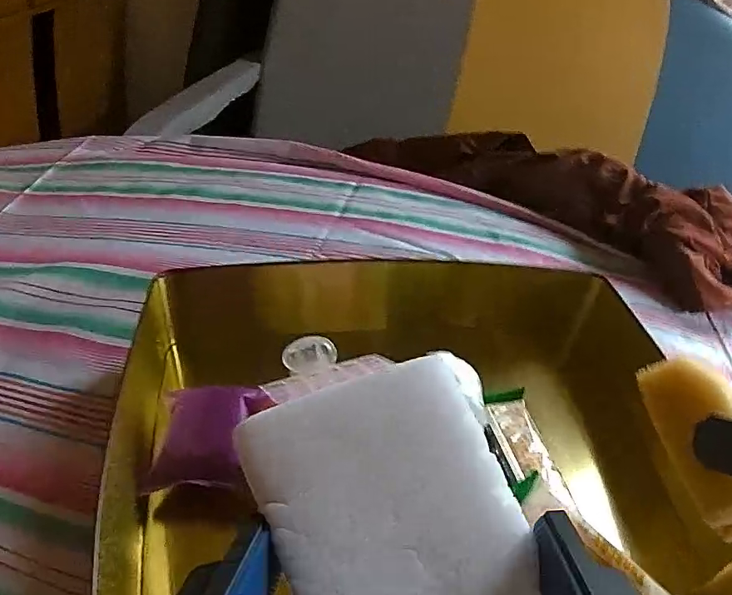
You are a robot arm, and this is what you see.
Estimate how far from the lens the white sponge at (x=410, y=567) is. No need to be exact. Approx. 0.10 m
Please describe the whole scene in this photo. A gripper holds a white rectangular block above a shiny gold container with several small items inside, including a purple packet. The container rests on a striped cloth in pink, green and white. A crumpled brown cloth lies behind it, in front of grey, yellow and blue panels.
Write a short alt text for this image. A gripper holding a white block over an open gold container of small items.
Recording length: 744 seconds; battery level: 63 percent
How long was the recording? 744 seconds
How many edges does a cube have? 12 edges
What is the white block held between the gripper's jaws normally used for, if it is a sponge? Wiping and cleaning surfaces
